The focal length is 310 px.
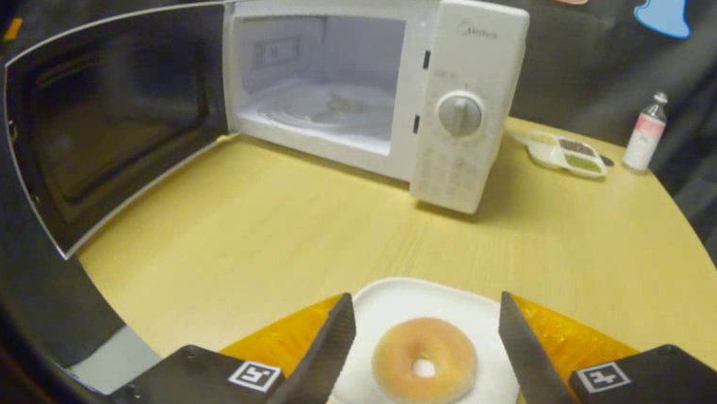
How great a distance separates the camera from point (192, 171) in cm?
39.3

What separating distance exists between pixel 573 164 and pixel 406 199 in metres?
0.318

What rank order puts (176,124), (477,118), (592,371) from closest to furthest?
(592,371) < (477,118) < (176,124)

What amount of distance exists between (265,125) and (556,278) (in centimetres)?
43.3

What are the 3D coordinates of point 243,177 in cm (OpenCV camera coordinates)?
(-15.5, -3.3, 38.7)

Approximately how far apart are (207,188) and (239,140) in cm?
14.7

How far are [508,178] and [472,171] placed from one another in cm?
15.1

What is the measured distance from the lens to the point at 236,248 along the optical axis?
0.283m

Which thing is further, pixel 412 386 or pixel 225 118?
pixel 225 118

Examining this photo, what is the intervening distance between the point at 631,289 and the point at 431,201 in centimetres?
25.8

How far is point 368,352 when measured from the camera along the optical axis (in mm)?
199

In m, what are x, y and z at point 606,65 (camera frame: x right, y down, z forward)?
(0.531, -0.341, 0.438)

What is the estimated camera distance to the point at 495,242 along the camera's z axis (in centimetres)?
29.4

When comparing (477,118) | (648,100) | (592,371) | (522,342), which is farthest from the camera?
(648,100)

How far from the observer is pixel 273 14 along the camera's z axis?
0.310 m

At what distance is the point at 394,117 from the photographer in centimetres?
32.7

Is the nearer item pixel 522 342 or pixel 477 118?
pixel 522 342

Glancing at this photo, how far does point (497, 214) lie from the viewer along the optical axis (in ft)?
1.100

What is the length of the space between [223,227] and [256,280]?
3.50 inches

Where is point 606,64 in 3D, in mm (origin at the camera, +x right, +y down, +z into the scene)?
(531, -344, 437)

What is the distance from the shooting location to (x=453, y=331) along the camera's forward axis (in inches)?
7.46

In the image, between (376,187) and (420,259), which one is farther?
(376,187)

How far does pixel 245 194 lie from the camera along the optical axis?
1.171 feet
